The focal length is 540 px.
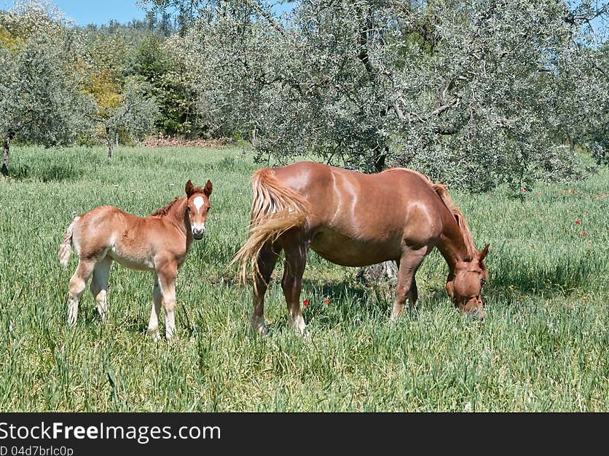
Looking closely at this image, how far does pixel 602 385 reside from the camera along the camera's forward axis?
4.45 meters

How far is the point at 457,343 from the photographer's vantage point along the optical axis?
5.21 metres

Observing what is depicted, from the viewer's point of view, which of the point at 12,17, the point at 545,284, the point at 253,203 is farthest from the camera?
the point at 12,17

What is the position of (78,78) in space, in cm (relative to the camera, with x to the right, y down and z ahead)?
(-1308, -868, 3104)

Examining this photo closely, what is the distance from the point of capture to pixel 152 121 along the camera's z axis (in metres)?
33.8

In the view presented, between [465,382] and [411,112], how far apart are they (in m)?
4.07

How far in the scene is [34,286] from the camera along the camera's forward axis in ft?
22.0

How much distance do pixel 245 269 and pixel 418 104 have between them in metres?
4.05

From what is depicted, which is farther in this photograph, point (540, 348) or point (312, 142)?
point (312, 142)

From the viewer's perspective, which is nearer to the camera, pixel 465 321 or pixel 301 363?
pixel 301 363

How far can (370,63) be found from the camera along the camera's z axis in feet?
24.2

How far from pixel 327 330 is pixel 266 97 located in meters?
3.98

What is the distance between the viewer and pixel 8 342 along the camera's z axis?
4830 millimetres

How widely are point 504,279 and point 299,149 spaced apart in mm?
4198

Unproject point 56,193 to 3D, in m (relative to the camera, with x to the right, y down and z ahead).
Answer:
(-7.31, -1.01, 15.85)

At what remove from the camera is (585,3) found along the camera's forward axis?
777 cm

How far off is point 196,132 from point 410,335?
55812 mm

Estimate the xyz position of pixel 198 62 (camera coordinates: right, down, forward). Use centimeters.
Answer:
(-169, -264, 856)

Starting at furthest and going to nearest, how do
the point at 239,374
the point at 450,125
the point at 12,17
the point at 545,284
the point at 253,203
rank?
the point at 12,17 → the point at 545,284 → the point at 450,125 → the point at 253,203 → the point at 239,374

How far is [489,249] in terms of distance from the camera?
10.7 metres

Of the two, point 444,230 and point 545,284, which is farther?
point 545,284

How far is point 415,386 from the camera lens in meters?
4.23

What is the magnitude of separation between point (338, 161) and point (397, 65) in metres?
1.86
